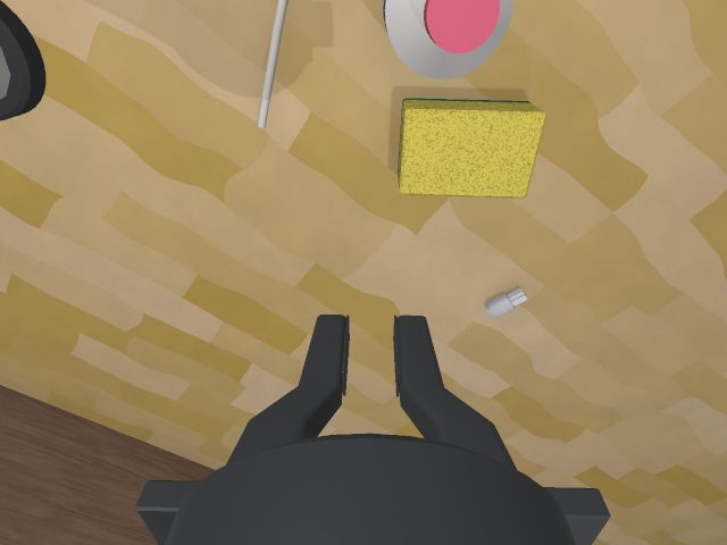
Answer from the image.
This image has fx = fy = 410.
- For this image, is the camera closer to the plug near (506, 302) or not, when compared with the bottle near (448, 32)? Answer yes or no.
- No.
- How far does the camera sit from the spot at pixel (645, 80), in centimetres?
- About 30.4 cm.
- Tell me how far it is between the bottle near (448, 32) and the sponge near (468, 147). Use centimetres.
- About 12.7 cm.
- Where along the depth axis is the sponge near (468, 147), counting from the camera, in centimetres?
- About 29.6 cm.
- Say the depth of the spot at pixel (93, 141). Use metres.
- About 0.340 m.
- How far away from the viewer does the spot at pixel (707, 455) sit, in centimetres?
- About 55.4 cm.
